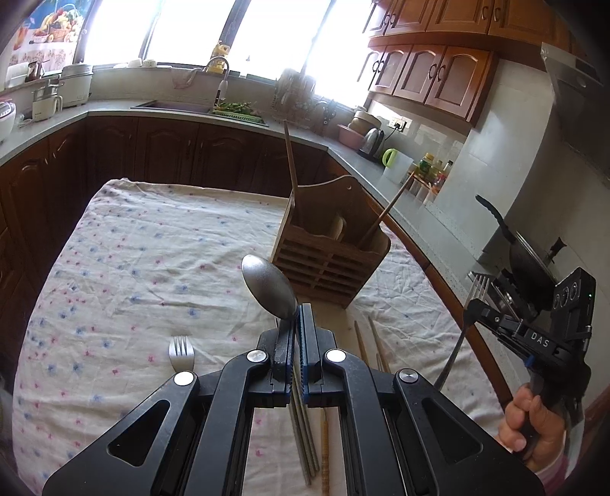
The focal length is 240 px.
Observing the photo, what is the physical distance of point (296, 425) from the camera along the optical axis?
0.20 m

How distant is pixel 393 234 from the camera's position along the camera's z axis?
0.65 m

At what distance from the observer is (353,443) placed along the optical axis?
0.04 m

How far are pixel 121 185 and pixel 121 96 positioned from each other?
58.29 inches

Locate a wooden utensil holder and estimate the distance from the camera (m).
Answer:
(328,260), 0.314 m

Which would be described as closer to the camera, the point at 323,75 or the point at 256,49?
the point at 256,49

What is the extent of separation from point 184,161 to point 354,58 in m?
1.60

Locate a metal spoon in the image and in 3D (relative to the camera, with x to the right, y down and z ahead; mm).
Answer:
[269,287], at (-10, 16, 100)

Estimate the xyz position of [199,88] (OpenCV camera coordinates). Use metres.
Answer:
(-0.649, -1.122, 1.251)

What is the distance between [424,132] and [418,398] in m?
1.62

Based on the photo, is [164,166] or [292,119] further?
[292,119]

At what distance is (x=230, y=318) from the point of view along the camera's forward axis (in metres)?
0.29

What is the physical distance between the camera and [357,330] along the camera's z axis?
0.34 m

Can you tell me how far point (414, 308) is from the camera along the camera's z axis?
43.1 cm

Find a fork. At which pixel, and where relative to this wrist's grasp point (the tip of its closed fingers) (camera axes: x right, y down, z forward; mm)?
(182,353), offset (-120, 76, 86)

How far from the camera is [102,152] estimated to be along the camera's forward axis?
0.91 metres

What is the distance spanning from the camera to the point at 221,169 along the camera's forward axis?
3.925 feet

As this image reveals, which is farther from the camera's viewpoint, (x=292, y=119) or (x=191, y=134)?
(x=292, y=119)

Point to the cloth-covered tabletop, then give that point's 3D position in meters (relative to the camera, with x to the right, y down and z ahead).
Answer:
(134, 248), at (-0.251, -0.003, 0.310)

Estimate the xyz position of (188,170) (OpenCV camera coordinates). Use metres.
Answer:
(-0.576, -0.437, 1.147)

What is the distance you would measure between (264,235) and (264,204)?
112 millimetres
